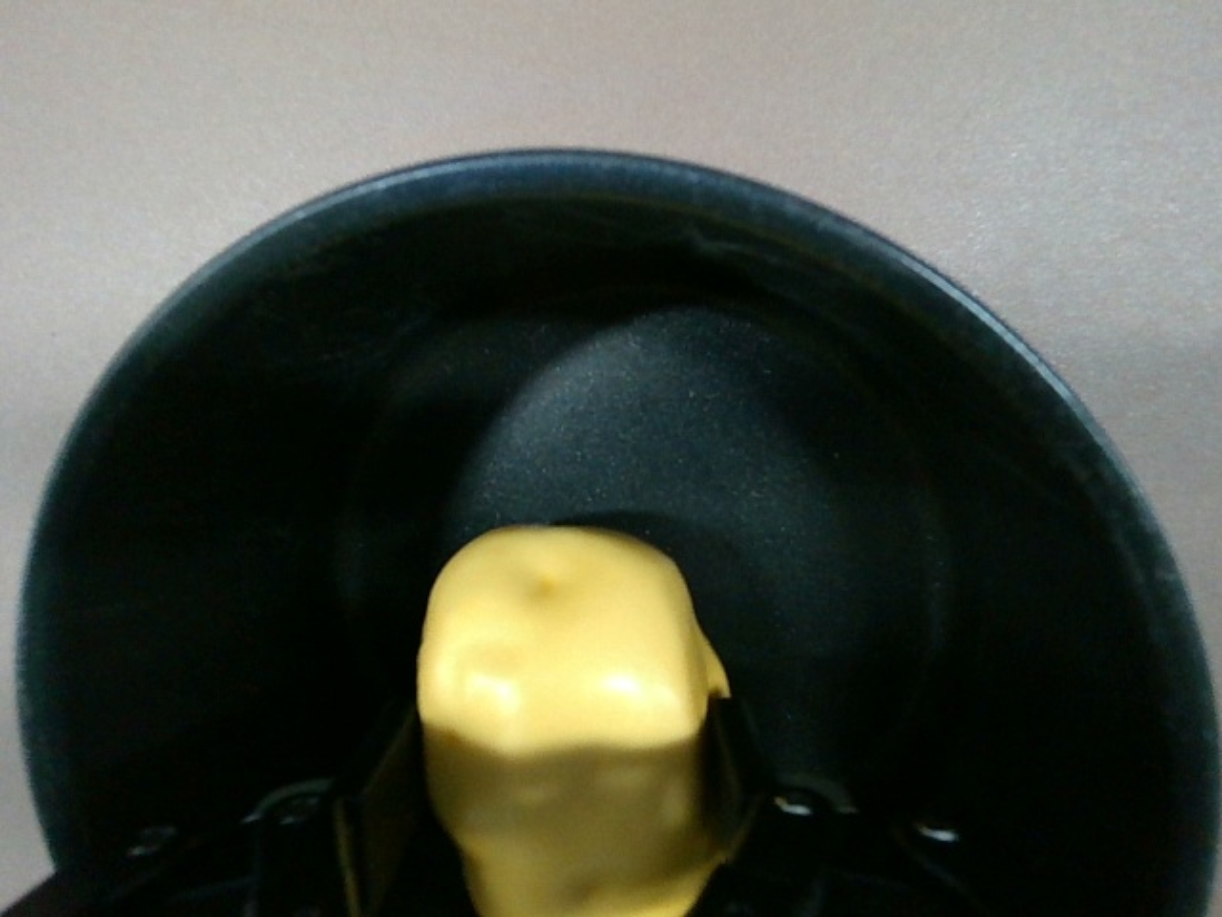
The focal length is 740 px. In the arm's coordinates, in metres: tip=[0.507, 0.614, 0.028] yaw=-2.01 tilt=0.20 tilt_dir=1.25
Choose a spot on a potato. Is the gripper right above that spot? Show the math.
Potato: pixel (562, 705)
Where the gripper would land: (567, 730)
Error right in the picture ≈ 0.005 m
Error up in the picture ≈ 0.018 m
Picture right, in the arm's axes = (cos(yaw), sin(yaw)) = (cos(-2.01), sin(-2.01)) = (-0.425, -0.905)
Picture up, in the arm's axes = (-sin(yaw), cos(yaw)) = (0.905, -0.425)
Move = error right × picture right + error up × picture up = 0.005 × (-0.425, -0.905) + 0.018 × (0.905, -0.425) = (0.014, -0.012) m
Target = tip + move = (0.507, 0.614) + (0.014, -0.012) = (0.521, 0.602) m
Distance to move = √(0.014² + (-0.012)²) = 0.018 m
Lined up (within 0.02 m)? 0.018 < 0.02, so yes
